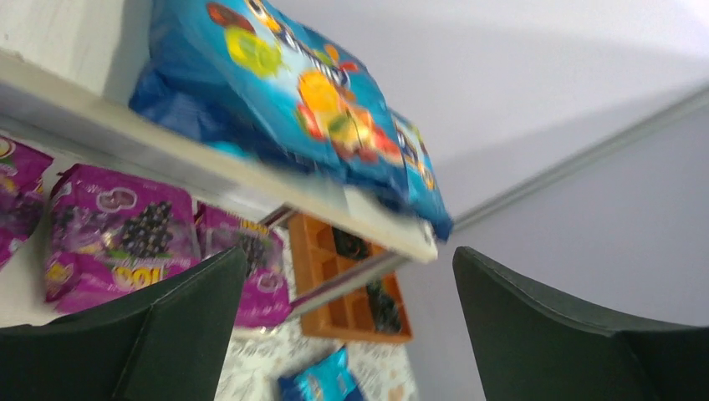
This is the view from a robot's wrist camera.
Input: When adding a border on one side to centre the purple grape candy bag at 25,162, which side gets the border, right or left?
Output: Left.
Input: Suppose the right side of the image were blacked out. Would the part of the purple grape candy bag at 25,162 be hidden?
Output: No.
